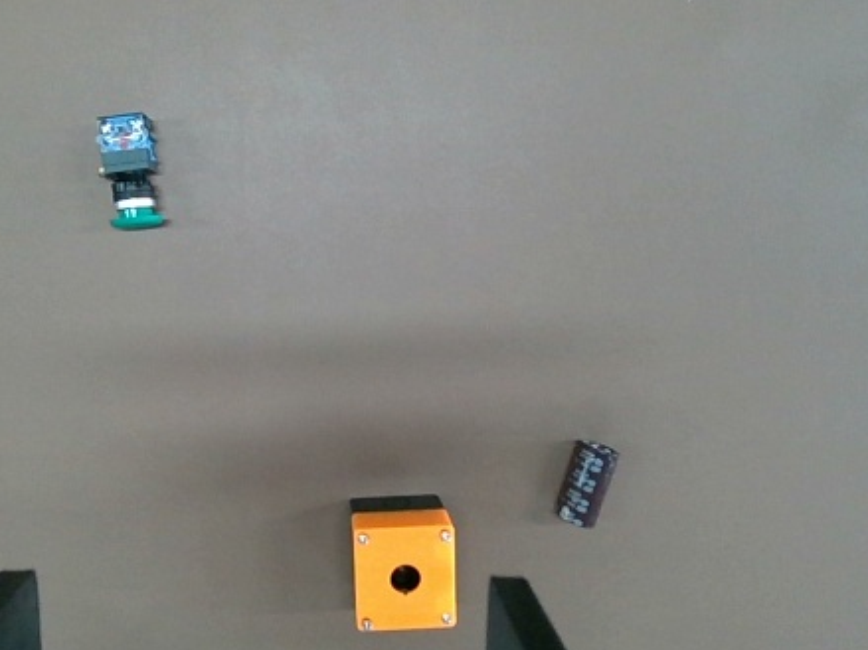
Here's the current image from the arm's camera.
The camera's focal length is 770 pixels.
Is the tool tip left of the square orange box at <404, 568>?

yes

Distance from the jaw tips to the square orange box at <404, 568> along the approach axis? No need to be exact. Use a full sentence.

The square orange box at <404, 568> lies ahead of the gripper tips, along the gripper axis, by 38 centimetres.

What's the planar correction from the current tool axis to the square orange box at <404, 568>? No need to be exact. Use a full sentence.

The sideways and vertical offset from the gripper's axis to the square orange box at <404, 568> is 8 centimetres right and 17 centimetres down.

